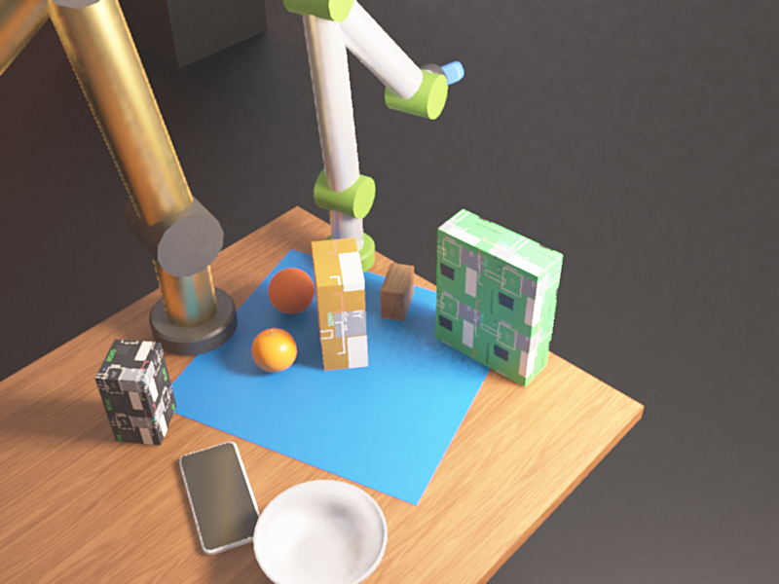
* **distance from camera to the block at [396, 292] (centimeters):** 136
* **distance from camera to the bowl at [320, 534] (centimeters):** 111
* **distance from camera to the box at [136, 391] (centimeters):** 115
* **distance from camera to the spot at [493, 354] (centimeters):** 130
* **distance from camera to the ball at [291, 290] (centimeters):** 137
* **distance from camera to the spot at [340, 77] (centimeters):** 125
